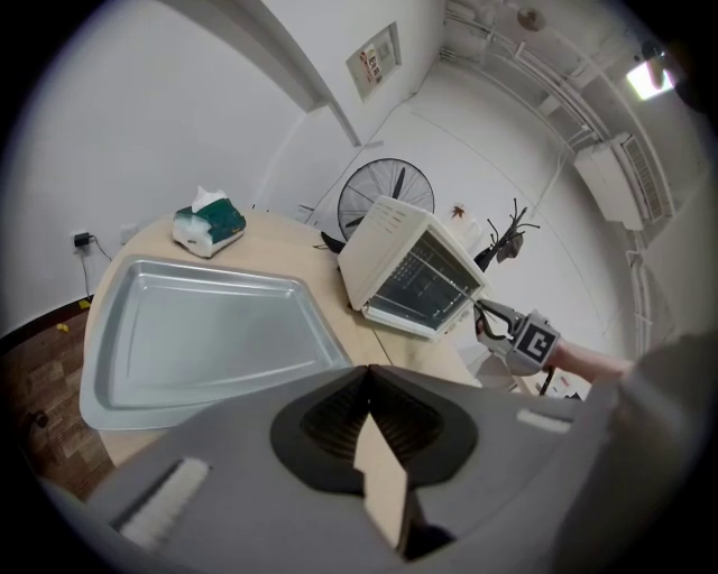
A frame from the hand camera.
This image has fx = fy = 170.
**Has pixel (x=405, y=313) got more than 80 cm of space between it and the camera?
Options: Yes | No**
No

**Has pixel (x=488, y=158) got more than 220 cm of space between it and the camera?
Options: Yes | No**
No

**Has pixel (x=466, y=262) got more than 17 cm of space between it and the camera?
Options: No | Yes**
Yes

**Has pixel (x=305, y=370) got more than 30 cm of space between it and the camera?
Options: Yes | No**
No

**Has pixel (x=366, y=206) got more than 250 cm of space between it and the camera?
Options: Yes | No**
No

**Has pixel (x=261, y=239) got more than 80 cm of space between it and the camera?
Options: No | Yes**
No

